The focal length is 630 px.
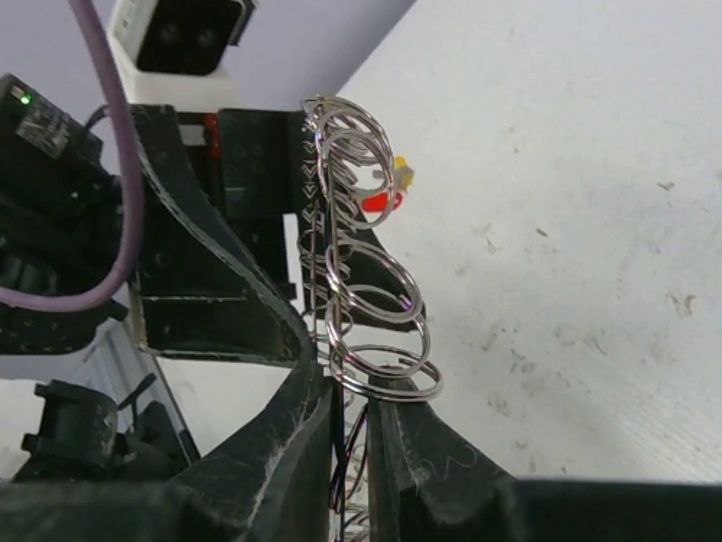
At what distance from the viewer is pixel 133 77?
0.272 m

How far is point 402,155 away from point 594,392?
33.1 centimetres

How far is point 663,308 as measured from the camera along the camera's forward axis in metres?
0.394

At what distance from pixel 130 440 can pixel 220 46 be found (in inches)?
15.85

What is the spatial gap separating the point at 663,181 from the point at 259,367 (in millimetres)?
385

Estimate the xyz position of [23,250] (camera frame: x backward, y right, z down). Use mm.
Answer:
(-331, -178, -11)

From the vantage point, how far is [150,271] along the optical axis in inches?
10.07

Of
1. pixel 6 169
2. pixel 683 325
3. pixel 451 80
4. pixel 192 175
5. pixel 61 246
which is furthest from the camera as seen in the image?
pixel 451 80

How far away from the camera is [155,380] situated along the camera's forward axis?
27.17 inches

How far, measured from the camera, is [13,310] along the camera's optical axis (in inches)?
13.52

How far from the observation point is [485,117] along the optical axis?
595 mm

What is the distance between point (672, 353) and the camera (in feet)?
1.234

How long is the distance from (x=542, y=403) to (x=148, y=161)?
0.292 m

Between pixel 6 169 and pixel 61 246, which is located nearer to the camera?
pixel 6 169

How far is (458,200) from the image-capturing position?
0.559 m

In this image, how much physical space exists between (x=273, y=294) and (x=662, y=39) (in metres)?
0.445

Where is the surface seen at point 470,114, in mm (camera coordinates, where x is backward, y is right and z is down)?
(-610, 105, -150)

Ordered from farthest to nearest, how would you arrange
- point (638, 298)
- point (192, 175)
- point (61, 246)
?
point (638, 298), point (61, 246), point (192, 175)

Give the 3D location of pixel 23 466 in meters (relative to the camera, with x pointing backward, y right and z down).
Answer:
(-0.477, -0.261, 0.151)

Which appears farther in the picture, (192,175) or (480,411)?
(480,411)

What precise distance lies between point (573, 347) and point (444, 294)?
0.410 feet

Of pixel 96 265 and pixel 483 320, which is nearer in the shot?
pixel 96 265

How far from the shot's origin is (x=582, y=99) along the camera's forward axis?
0.533 metres
